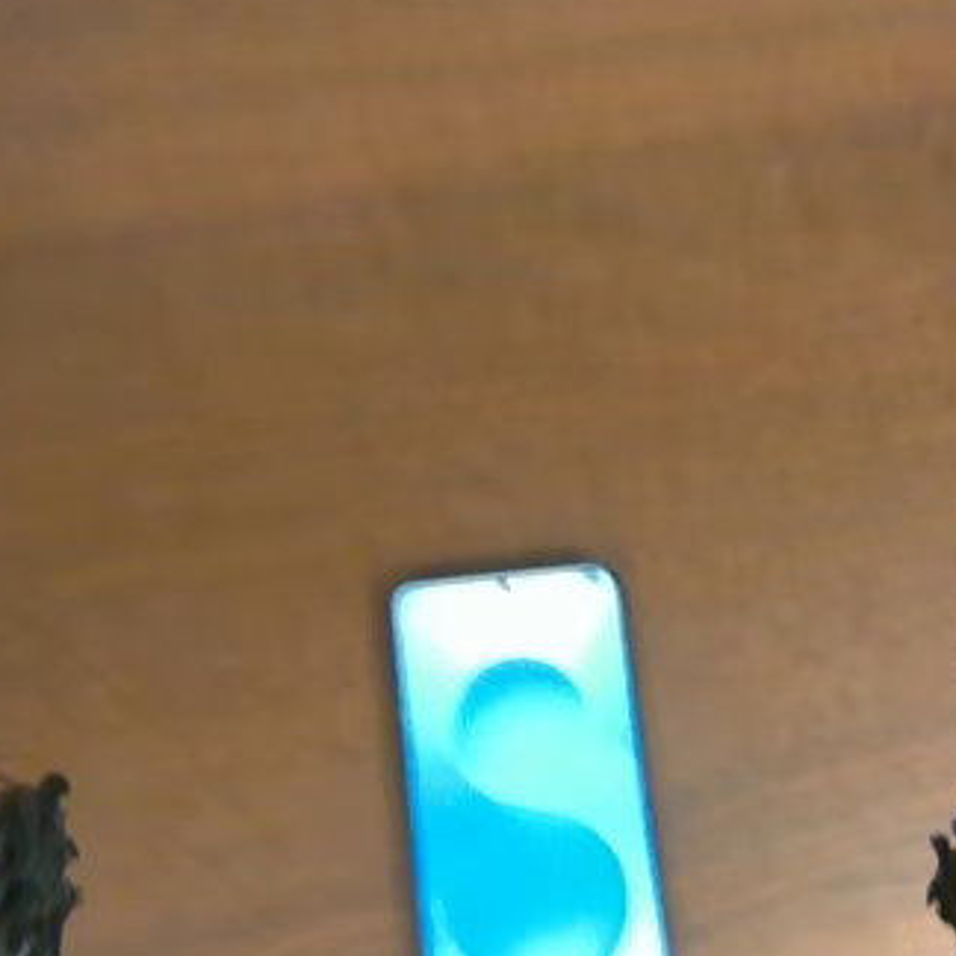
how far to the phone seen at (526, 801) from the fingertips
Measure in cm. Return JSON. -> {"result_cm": 21.5}
